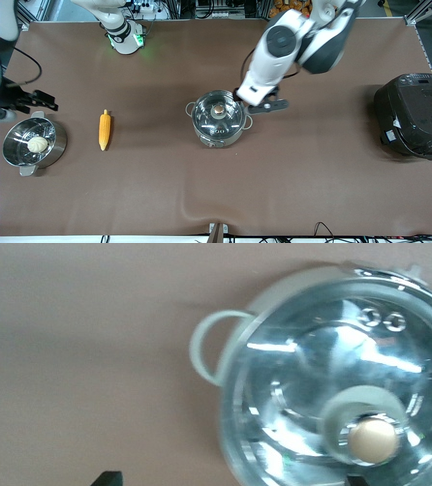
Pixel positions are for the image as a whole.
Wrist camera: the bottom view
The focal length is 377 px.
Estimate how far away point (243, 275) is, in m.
0.434
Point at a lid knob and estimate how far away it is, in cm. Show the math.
Position in the image: (373, 440)
Opposite edges: (351, 429), (396, 452)
Size in pixels = √((396 − 351)² + (452 − 429)²) = 51 px
Real size ≈ 3.9 cm
Depth = focal length × real size / size in pixels = 377 × 3.9 / 51 = 28.8 cm
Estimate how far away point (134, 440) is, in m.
0.478
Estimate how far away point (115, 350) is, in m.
0.451
